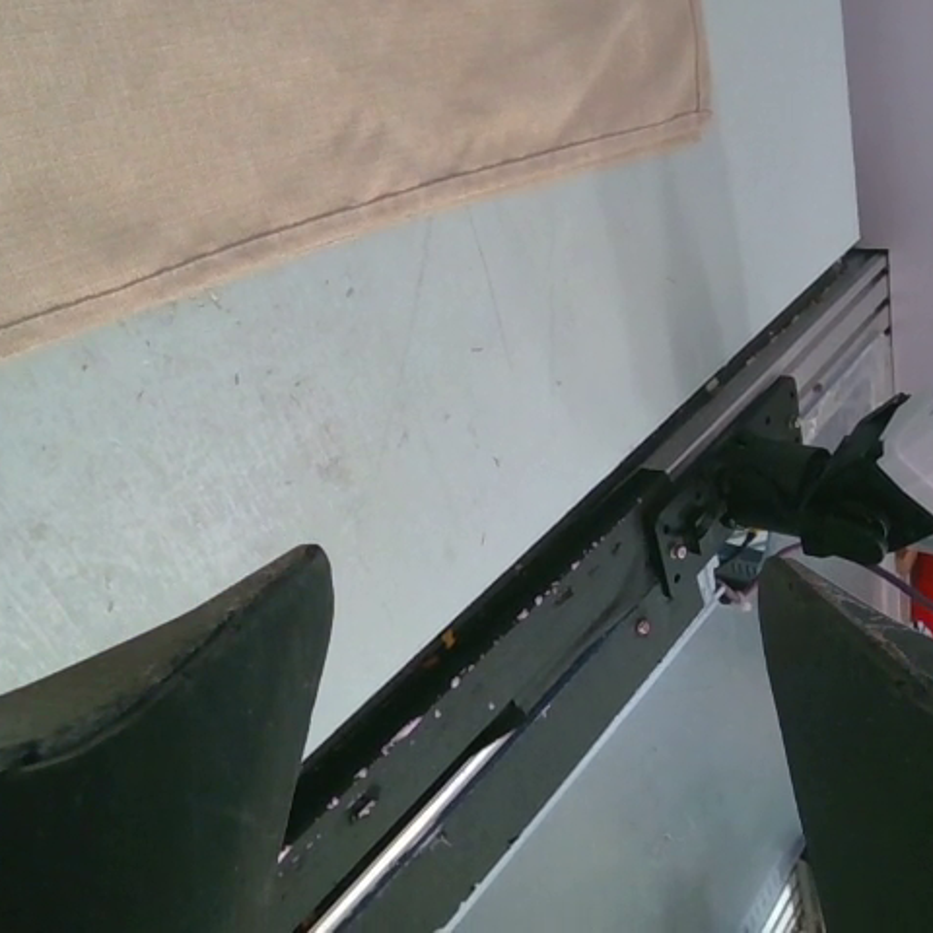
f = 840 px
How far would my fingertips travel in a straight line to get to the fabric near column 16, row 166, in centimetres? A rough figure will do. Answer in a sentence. It measures 21 centimeters.
